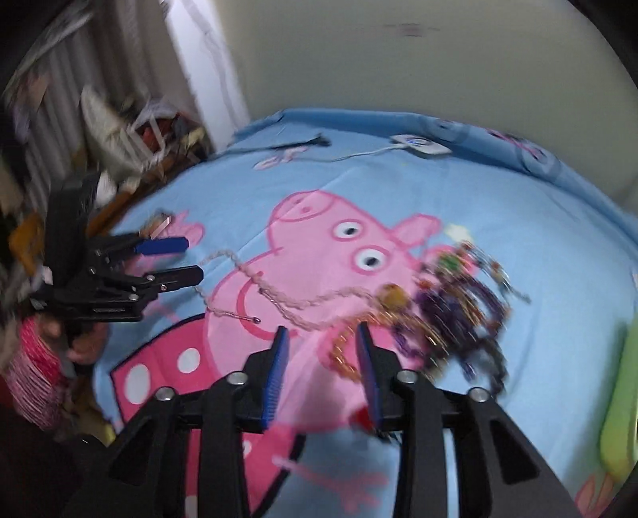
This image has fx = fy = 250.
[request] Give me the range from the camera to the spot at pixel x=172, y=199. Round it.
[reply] approximately 41 cm
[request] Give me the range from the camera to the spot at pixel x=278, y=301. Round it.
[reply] approximately 20 cm
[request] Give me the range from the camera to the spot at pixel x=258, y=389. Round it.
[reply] approximately 8 cm
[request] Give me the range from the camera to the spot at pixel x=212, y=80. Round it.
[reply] approximately 50 cm
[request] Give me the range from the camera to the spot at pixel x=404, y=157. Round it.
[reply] approximately 32 cm
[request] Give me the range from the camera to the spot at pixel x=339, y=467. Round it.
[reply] approximately 11 cm
